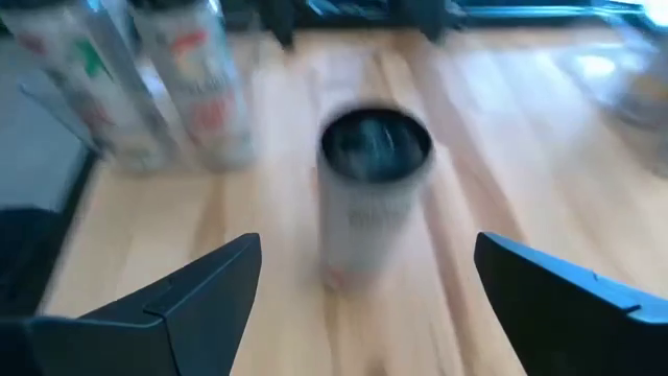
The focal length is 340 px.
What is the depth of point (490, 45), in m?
0.478
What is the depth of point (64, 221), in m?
0.298
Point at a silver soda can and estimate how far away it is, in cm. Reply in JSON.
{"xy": [180, 24], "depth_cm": 21.4}
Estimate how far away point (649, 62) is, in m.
0.363
